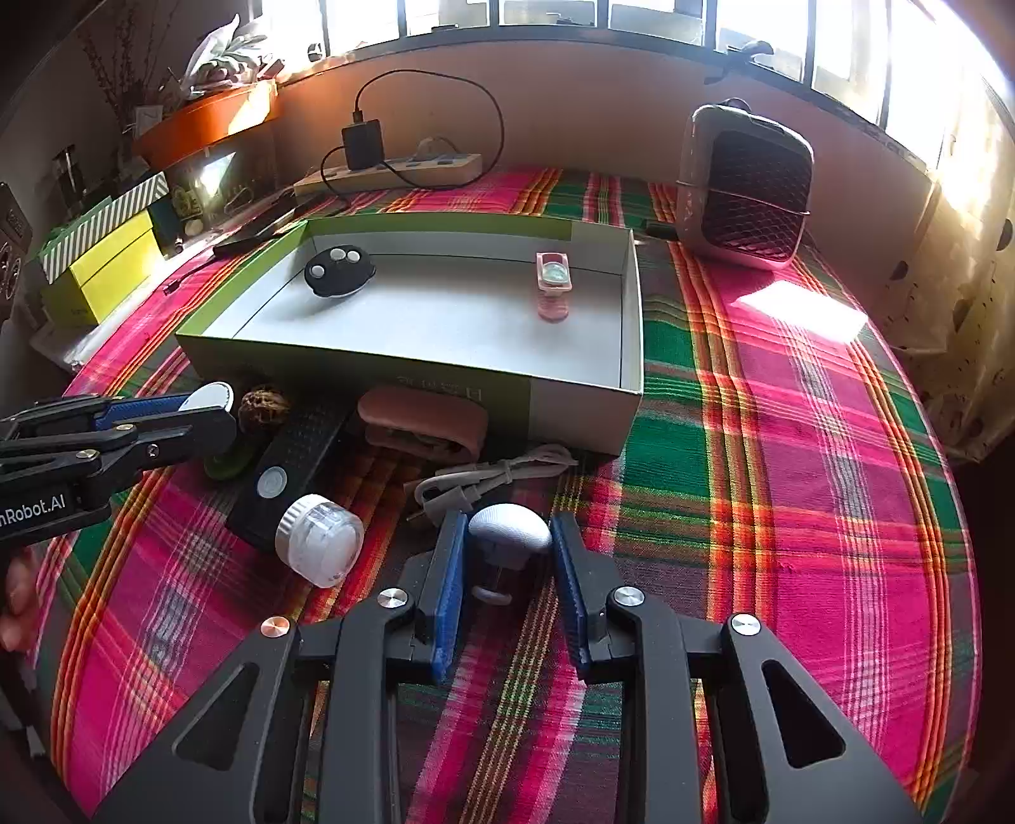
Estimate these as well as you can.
Is the pink case at pixel <396, 413> wider than what fits between fingers that open to 0.01m?
Answer:
yes
right or left: where does the black remote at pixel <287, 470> have to go to get to the power strip?
Answer:
right
Relative to the pink case at pixel <396, 413>, how far left/right, up/down and forward/back is the black remote at pixel <287, 470>, using the camera's directions? Give it in m. Positive means right and up and forward.
Answer:
[-0.038, -0.020, -0.014]
